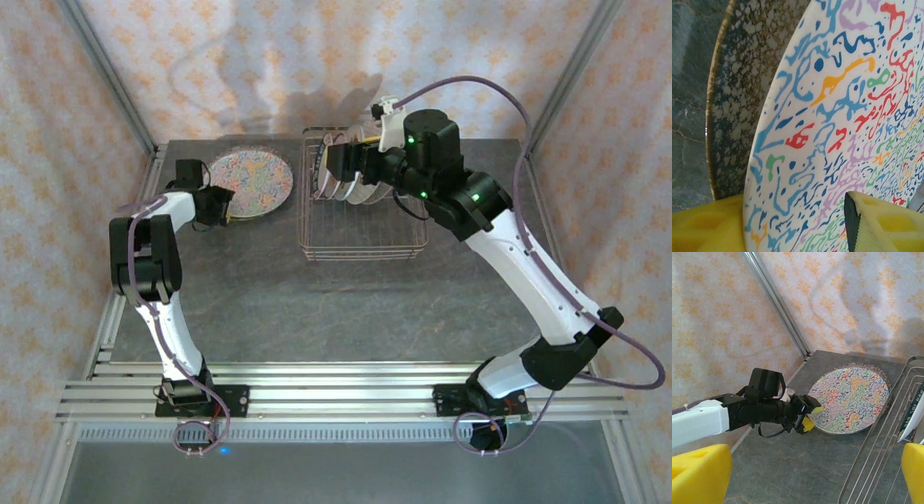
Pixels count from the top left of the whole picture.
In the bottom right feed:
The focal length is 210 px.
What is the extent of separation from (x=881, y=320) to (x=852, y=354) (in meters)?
0.21

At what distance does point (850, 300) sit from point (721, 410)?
0.46 meters

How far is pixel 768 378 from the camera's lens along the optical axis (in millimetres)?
472

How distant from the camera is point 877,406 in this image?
546 mm

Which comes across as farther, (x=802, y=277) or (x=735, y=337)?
(x=735, y=337)

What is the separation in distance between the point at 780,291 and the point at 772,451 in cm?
55.6

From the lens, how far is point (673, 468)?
7.5 cm

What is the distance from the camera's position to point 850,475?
19.03 inches

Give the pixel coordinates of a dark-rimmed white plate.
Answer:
(917, 406)

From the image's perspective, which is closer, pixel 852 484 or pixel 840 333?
pixel 852 484

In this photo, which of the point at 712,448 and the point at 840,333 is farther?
the point at 840,333

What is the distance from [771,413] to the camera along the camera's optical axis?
463mm

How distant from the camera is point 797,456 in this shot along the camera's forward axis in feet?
1.92

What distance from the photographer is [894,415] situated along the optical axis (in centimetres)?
53.3

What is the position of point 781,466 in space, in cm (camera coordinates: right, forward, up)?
(-4.6, 59.1, -25.2)

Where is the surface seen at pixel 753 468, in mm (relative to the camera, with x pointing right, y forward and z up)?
(-135, 633, -272)

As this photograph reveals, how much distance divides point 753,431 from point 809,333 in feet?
1.43

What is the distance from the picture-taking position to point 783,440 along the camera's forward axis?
64.9 centimetres
